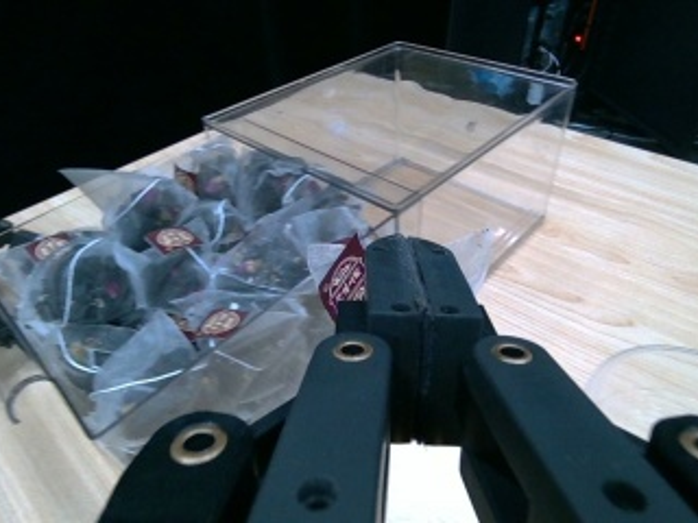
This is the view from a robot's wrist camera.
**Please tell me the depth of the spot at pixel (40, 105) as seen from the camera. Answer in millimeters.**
1093

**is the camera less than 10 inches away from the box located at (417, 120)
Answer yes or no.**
No

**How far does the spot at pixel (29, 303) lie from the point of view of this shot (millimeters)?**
208

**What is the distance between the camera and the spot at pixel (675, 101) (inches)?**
56.8

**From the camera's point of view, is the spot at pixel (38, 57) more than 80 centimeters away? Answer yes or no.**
Yes

